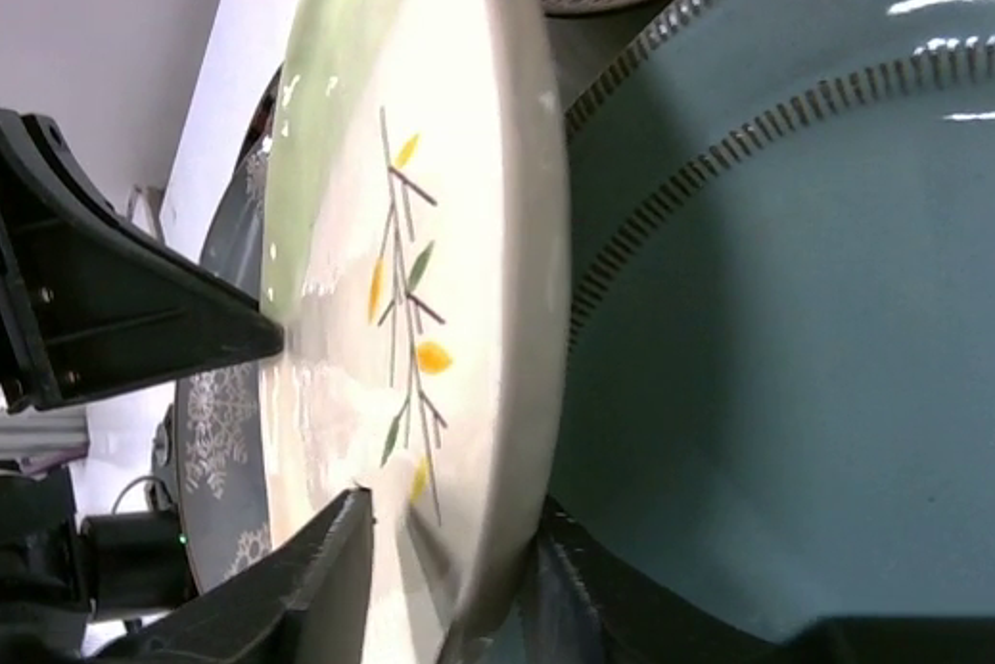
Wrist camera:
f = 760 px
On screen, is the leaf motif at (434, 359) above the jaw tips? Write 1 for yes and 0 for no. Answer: 1.
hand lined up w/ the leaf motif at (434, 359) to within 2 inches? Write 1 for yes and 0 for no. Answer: 1
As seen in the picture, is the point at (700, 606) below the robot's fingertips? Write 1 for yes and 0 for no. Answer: 1.
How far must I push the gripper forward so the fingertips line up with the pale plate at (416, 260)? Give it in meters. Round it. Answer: Approx. 0.04 meters.
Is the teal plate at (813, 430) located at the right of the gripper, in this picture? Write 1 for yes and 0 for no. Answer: 1
